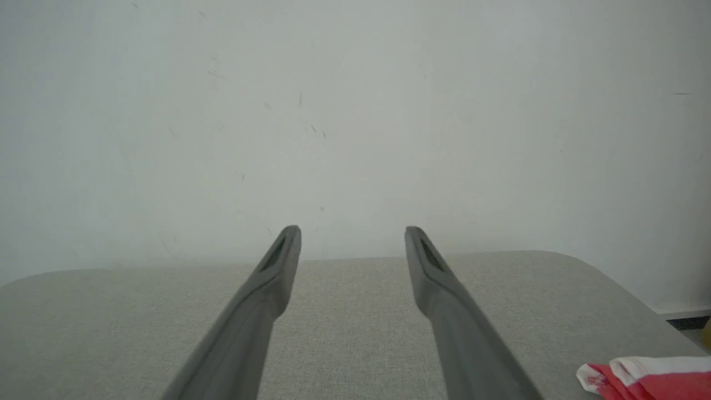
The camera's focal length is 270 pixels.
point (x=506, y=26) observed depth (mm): 438
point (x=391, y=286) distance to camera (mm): 377
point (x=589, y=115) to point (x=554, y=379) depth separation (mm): 245
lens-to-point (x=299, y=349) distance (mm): 279
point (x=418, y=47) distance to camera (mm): 459
